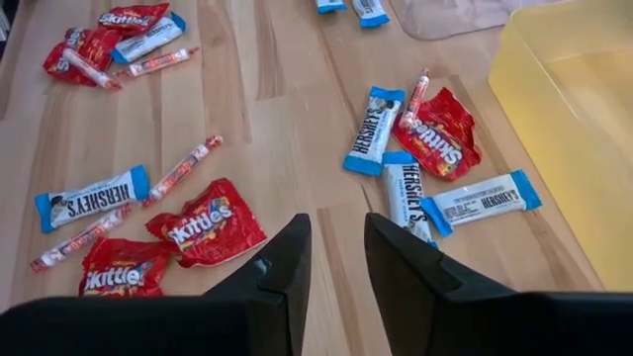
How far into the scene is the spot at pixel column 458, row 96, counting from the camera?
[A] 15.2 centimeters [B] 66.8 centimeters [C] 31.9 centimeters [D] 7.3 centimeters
C

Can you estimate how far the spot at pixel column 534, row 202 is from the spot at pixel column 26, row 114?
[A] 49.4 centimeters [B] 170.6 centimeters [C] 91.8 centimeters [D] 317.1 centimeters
A

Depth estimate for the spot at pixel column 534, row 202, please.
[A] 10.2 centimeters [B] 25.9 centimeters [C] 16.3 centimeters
B

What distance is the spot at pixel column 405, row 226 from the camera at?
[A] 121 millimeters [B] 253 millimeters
B

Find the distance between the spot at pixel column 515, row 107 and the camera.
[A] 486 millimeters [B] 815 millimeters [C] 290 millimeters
C

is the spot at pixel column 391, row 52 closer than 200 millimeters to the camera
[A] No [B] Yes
A

